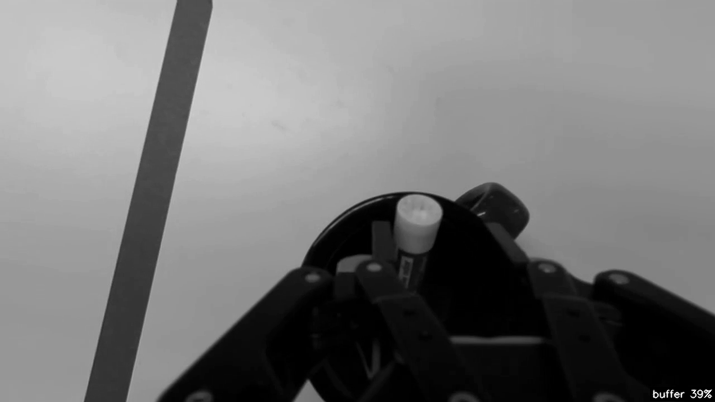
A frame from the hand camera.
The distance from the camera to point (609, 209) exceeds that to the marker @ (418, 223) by 11.9cm.
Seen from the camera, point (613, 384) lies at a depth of 7.3cm.
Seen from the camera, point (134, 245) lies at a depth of 25.7cm.
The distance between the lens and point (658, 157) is 28.7cm.
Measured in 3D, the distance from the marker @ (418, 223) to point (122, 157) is 20.5cm.
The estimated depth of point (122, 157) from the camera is 26.2cm.
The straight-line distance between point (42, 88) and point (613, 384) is 33.1cm.
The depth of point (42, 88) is 26.3cm.
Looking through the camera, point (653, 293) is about 11.1cm away.
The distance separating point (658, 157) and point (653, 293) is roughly 22.6cm.
